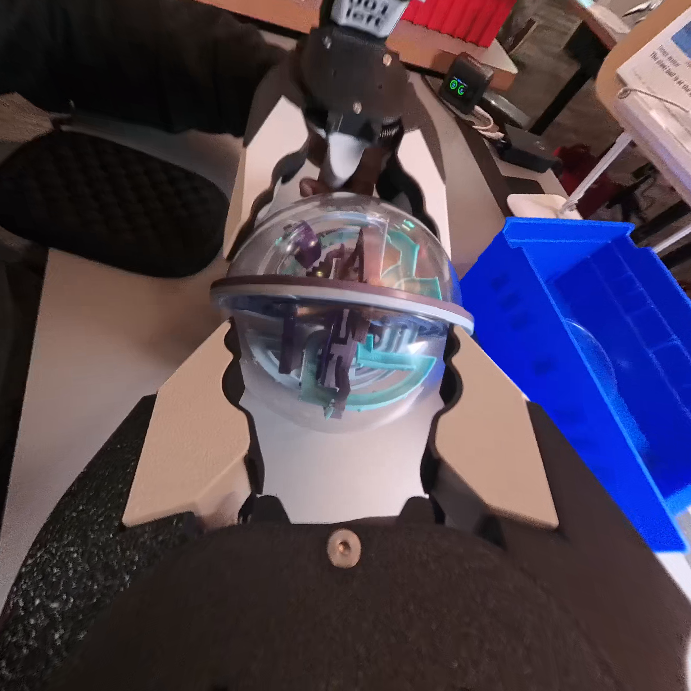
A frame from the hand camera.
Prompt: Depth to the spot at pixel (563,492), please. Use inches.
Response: 2.4 in.

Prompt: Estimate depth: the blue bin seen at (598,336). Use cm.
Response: 38.7 cm.

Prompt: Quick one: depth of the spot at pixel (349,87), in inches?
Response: 7.2 in.

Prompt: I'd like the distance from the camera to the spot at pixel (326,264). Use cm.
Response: 13.9 cm.

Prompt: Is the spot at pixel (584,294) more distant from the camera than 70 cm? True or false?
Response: False.

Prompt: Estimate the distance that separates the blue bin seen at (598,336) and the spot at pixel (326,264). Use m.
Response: 0.428 m.

